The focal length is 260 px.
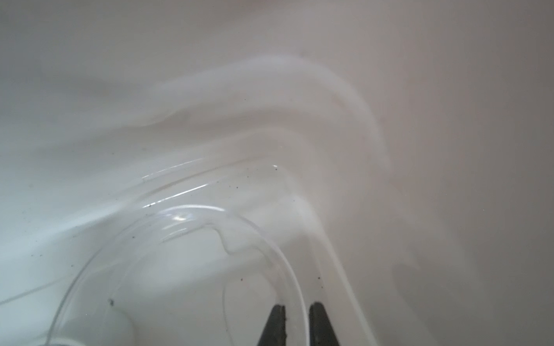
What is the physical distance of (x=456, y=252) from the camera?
0.156 meters

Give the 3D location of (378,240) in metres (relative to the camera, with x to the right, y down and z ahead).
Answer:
(0.062, 0.039, 0.156)

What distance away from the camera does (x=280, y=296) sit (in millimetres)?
151

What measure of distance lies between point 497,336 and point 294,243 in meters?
0.143

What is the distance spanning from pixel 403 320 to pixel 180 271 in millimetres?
135

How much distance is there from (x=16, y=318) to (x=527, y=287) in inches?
11.63

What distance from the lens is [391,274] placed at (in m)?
0.156

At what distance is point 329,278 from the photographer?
154 mm

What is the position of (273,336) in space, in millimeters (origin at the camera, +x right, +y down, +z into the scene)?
(-1, 44, 77)

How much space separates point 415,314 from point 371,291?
0.105 ft

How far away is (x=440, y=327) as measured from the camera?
156 mm

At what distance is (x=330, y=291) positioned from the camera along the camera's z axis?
153mm

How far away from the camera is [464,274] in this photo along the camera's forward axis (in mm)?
156

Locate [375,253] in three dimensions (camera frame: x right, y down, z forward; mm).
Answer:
(60, 46, 156)

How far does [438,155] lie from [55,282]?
22.6 cm

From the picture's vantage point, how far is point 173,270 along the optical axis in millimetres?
150

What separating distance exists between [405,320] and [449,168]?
0.092 meters

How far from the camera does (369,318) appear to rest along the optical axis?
0.155 meters
